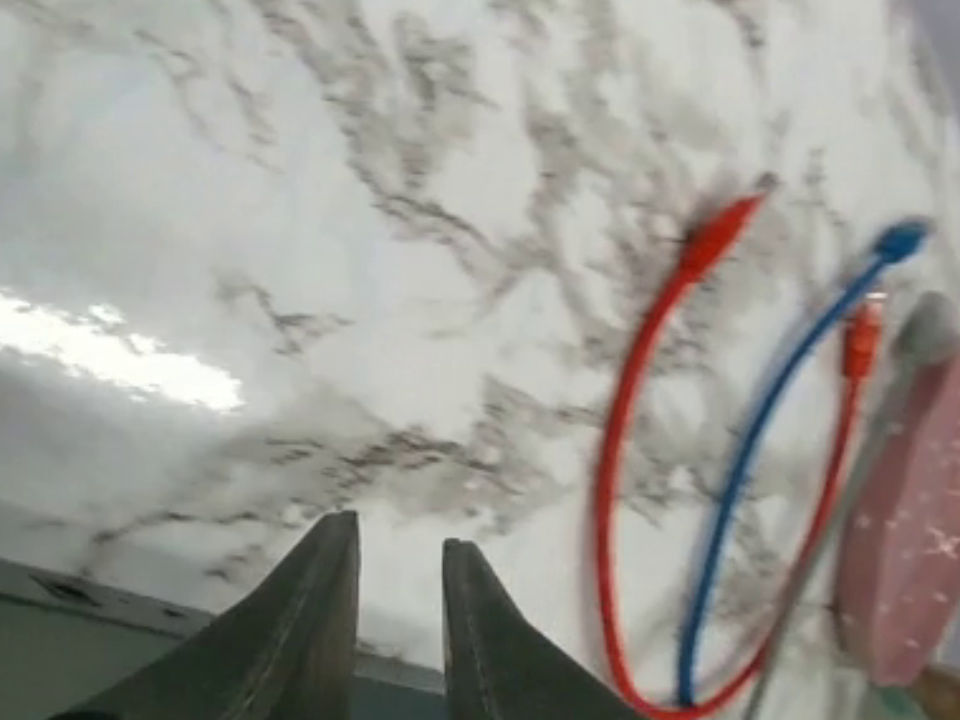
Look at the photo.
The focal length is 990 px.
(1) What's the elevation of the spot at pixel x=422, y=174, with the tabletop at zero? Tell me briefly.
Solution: It's 0.0 centimeters up.
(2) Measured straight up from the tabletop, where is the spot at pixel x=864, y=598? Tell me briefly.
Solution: Its height is 1.6 centimeters.
